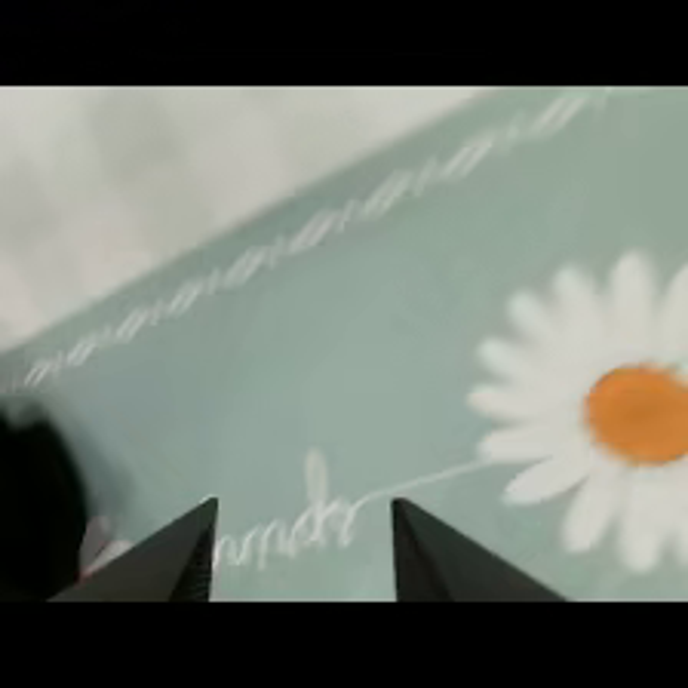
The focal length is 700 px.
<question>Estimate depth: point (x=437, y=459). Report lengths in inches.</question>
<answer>11.7 in or so.</answer>
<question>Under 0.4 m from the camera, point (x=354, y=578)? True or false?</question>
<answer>True.</answer>
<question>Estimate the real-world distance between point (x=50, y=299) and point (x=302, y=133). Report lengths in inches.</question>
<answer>About 6.2 in.</answer>
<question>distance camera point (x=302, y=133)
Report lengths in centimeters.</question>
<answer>Roughly 29.0 cm from the viewpoint.</answer>
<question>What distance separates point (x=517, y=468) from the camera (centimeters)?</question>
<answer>Around 28.4 cm.</answer>
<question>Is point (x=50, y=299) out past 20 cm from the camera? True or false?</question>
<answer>True.</answer>
